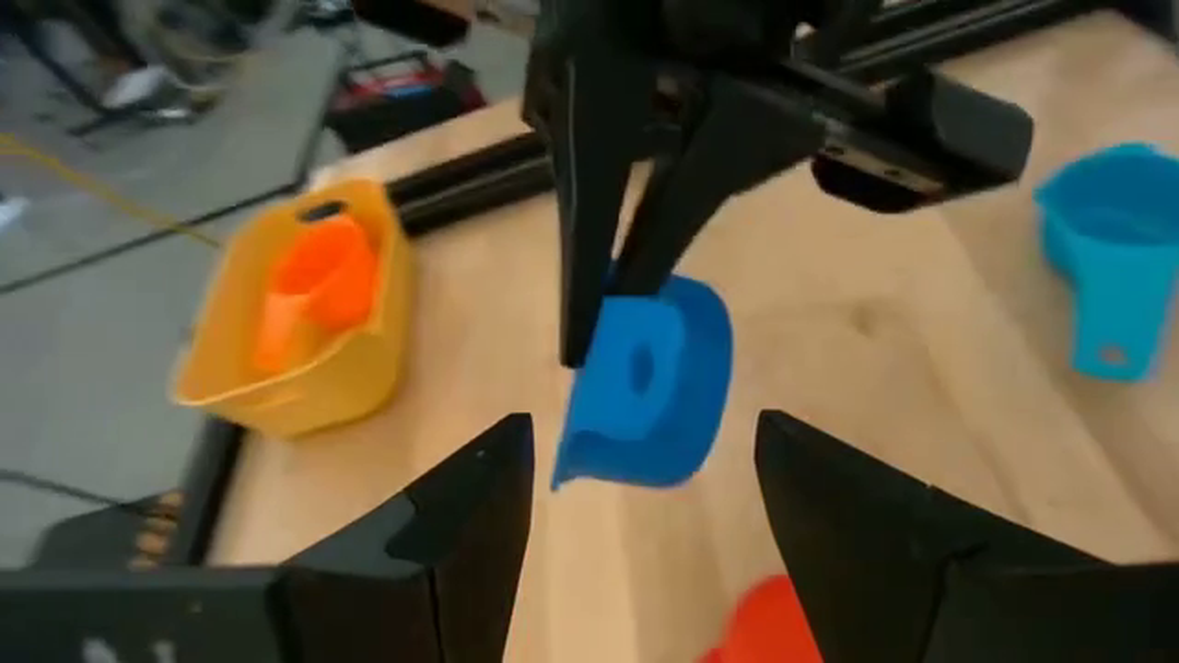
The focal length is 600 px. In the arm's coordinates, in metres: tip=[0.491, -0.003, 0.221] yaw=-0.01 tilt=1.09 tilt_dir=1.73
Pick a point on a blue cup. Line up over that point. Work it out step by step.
Blue cup: pixel (1108, 201)
Spot straight below the gripper: below the image
Offset right in the image ≈ 0.224 m
Offset up in the image ≈ 0.211 m
Image right, in the arm's axes = (cos(yaw), sin(yaw)) = (cos(-0.01), sin(-0.01)) = (1.000, -0.010)
Image up, in the arm's axes = (-sin(yaw), cos(yaw)) = (0.010, 1.000)
Move = offset right * image right + offset up * image up = 0.224 * (1.000, -0.010) + 0.211 * (0.010, 1.000) = (0.226, 0.209) m
Target = tip + move = (0.491, -0.003) + (0.226, 0.209) = (0.717, 0.206) m
Length of the move = sqrt(0.226^2 + 0.209^2) = 0.308 m
Lined up to begin with (within 0.02 m)? 0.308 >= 0.02, so no
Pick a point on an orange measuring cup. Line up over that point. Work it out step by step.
Orange measuring cup: pixel (321, 282)
Spot straight below the gripper: below the image
Offset right in the image ≈ -0.293 m
Offset up in the image ≈ 0.290 m
Image right, in the arm's axes = (cos(yaw), sin(yaw)) = (cos(-0.01), sin(-0.01)) = (1.000, -0.010)
Image up, in the arm's axes = (-sin(yaw), cos(yaw)) = (0.010, 1.000)
Move = offset right * image right + offset up * image up = -0.293 * (1.000, -0.010) + 0.290 * (0.010, 1.000) = (-0.290, 0.293) m
Target = tip + move = (0.491, -0.003) + (-0.290, 0.293) = (0.201, 0.290) m
Length of the move = sqrt((-0.290)^2 + 0.293^2) = 0.412 m
Lined up to begin with (within 0.02 m)? 0.412 >= 0.02, so no
